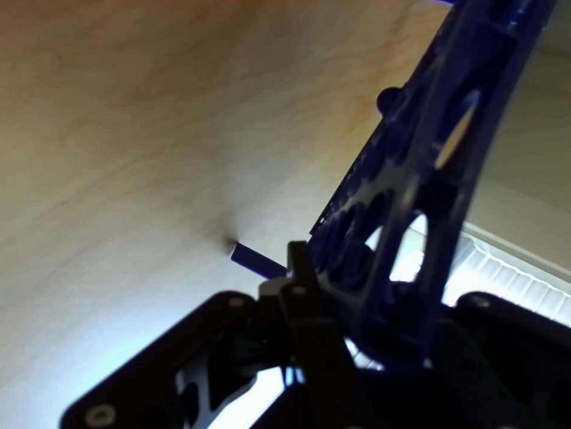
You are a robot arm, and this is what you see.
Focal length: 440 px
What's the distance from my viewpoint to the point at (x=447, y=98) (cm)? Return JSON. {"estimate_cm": 12.4}
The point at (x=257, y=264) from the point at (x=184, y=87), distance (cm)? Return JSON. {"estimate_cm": 16.1}
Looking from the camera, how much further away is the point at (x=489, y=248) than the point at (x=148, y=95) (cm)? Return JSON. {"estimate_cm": 45.9}
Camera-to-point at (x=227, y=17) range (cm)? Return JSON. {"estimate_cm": 23.4}
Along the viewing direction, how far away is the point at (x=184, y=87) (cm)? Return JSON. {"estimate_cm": 23.4}
